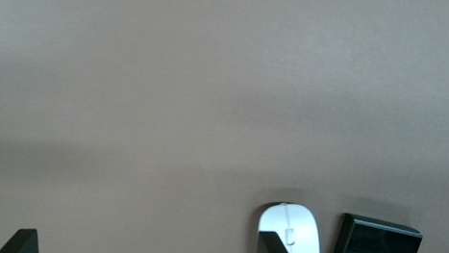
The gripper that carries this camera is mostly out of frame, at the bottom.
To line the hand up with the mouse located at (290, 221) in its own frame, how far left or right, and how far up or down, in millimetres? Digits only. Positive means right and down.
[121, 56]
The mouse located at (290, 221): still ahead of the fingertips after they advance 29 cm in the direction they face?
No
